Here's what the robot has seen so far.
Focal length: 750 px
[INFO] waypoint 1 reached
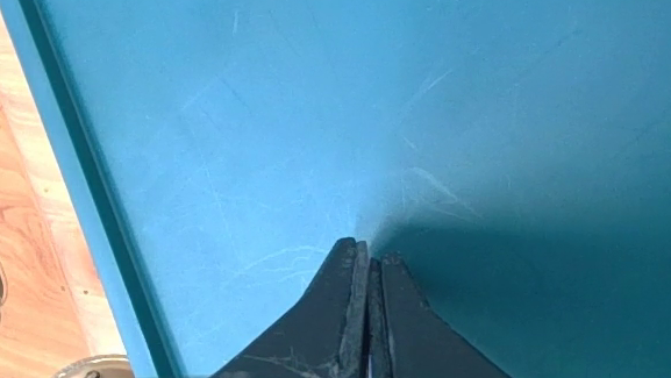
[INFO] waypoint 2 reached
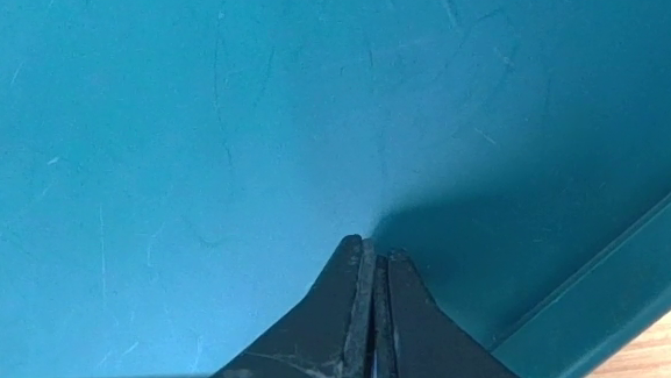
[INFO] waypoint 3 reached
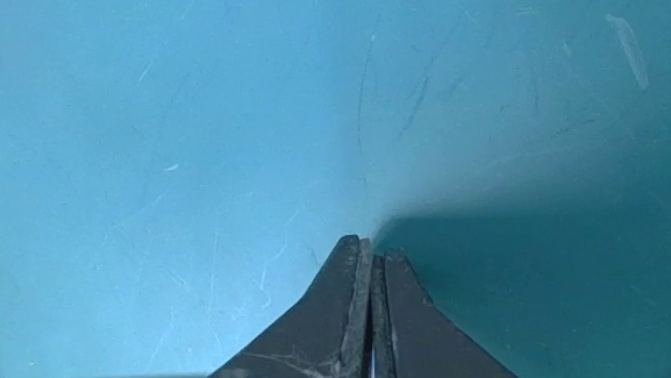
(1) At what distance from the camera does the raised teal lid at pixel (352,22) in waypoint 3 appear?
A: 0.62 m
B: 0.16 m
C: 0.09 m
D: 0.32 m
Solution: B: 0.16 m
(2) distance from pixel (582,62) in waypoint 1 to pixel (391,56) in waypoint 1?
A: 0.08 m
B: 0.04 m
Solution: B: 0.04 m
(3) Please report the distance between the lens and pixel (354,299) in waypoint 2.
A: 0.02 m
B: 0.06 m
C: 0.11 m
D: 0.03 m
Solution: C: 0.11 m
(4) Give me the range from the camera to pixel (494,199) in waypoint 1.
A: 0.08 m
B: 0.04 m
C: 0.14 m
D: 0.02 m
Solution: C: 0.14 m
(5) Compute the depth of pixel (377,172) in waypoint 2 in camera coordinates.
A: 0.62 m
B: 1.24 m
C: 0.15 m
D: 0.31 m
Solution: C: 0.15 m
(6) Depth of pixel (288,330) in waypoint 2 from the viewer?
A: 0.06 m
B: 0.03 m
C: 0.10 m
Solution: C: 0.10 m
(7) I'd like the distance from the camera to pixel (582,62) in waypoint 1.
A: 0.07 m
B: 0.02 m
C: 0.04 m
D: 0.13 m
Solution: D: 0.13 m
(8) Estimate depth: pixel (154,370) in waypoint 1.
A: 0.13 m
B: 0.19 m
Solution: B: 0.19 m
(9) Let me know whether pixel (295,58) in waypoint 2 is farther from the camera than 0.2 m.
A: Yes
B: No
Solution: B: No
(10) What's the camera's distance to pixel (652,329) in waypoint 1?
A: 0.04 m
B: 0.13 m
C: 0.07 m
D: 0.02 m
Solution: B: 0.13 m
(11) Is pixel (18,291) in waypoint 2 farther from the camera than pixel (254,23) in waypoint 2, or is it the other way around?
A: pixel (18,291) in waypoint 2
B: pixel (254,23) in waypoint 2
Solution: A: pixel (18,291) in waypoint 2
